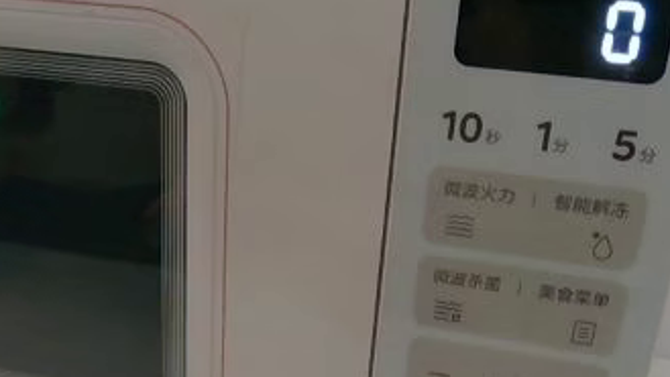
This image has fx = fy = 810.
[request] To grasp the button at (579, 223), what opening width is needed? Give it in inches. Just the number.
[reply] 0.8
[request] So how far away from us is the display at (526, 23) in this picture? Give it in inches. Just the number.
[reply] 7.9
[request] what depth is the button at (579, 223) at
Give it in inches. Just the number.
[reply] 8.5
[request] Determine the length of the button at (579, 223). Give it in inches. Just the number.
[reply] 2.2
